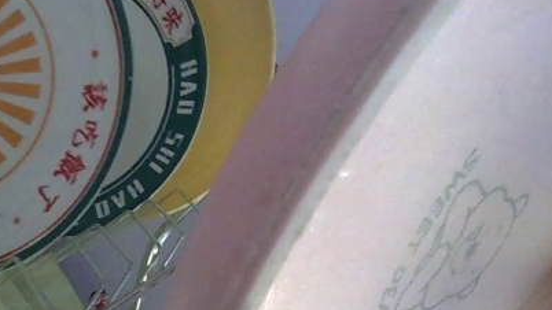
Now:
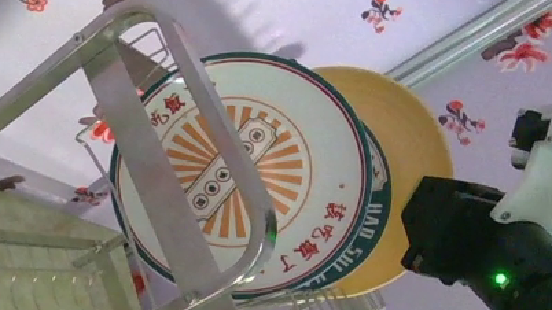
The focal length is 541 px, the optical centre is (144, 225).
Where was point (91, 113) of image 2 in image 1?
out of view
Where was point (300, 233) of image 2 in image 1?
[57, 145]
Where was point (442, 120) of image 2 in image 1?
out of view
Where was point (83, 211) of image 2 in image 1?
out of view
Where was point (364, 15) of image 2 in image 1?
out of view
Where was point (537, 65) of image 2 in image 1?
out of view
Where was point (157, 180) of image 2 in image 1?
out of view
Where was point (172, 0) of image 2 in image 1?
out of view
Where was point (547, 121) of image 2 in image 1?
out of view
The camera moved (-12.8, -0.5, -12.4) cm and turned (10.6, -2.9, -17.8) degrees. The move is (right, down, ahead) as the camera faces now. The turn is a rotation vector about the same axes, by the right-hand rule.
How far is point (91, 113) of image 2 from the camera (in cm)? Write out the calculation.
Same point in image 1: out of view, so can't triangulate
Estimated depth ≈ 70.9 cm
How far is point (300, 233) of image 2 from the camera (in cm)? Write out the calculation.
Same point in image 1: (57, 145)
Lens distortion: small
Corrected for the turn = (57, 145) rotated by (-10.6, 2.9, 17.8) degrees = (98, 226)
Parallax in x = 98 − 300 = -202 px
Pixels from centre = 98 − 144 = -46 px
Depth = (focal length × move right − pixels from centre × move ahead) ÷ parallax = (541 × (-12.8) − (-46) × (-12.4)) ÷ (-202) = (-6924.8 − 570.4) ÷ (-202) = -7495.2 ÷ (-202) = 37.1 cm
